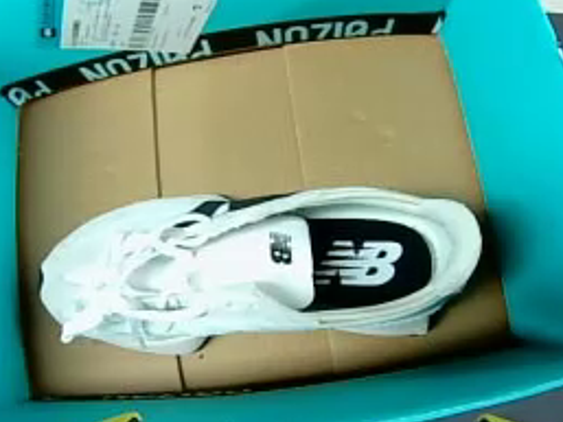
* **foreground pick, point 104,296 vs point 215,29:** point 104,296
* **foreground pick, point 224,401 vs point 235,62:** point 224,401
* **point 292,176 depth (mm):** 356
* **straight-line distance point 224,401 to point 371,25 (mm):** 312
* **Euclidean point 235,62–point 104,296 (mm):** 229
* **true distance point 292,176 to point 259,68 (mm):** 101
